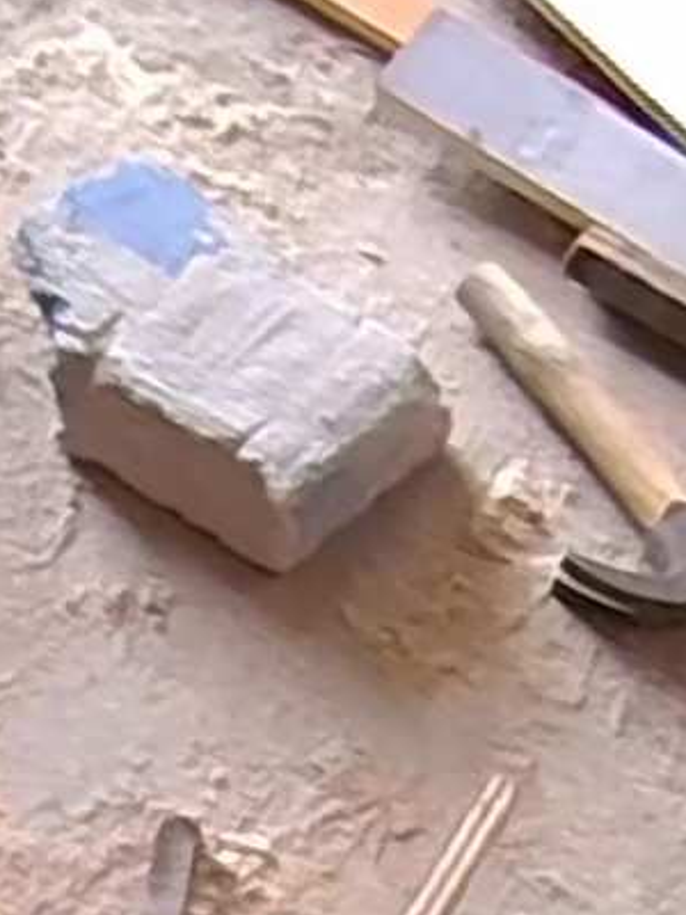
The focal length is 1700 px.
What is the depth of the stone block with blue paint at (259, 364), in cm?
83.4
